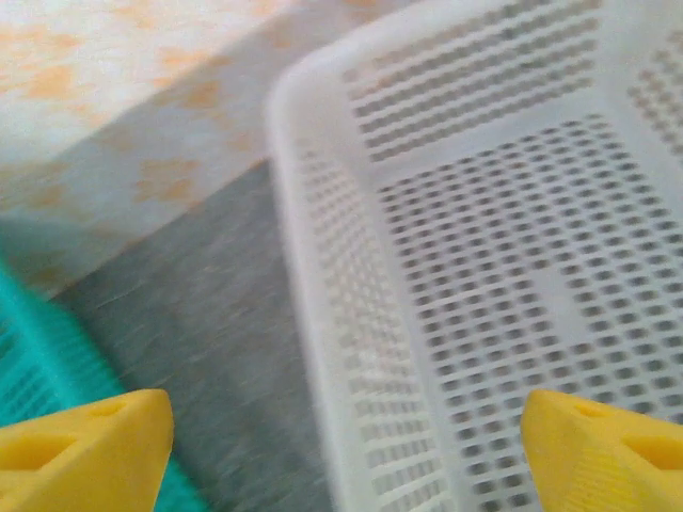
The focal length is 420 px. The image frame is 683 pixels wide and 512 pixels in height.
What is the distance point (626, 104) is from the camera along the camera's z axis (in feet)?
0.949

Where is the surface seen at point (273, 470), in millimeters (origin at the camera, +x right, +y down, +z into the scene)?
(-47, 142, 270)

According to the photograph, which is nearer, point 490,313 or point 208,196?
point 490,313

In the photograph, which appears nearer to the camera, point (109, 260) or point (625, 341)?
point (625, 341)

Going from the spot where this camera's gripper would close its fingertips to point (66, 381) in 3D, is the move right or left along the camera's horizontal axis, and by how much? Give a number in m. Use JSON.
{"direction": "left", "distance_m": 0.149}

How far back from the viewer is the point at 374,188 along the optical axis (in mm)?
326

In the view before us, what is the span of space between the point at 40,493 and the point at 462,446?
23.1cm

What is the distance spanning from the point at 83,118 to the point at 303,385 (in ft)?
0.775

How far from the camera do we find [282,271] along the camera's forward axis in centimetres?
32.1

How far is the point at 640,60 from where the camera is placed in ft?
0.892

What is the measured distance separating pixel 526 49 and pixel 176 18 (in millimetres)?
227

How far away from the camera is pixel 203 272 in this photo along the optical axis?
0.346 meters

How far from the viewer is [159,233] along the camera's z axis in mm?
379

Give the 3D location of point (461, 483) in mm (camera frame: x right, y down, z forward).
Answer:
(66, 131, 235)

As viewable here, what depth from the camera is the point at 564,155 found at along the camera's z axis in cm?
29.9

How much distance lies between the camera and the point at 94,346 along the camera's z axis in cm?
34.9

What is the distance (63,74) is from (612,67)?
36.2 cm

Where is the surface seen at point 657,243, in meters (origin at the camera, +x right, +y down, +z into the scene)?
(0.196, -0.006, 0.259)

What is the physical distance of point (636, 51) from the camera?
0.273 meters

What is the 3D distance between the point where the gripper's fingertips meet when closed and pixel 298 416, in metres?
0.199

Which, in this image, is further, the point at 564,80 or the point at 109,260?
the point at 109,260

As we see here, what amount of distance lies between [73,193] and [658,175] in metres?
0.422

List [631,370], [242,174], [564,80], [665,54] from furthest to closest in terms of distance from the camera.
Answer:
[242,174]
[564,80]
[665,54]
[631,370]

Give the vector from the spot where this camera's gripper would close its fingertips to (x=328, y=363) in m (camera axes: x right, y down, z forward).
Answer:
(-0.008, 0.013, 0.090)

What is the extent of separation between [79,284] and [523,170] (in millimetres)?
394

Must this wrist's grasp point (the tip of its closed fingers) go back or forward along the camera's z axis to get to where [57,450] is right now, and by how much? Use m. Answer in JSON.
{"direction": "back", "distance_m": 0.022}

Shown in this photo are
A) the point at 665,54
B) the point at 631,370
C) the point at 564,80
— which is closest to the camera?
the point at 631,370
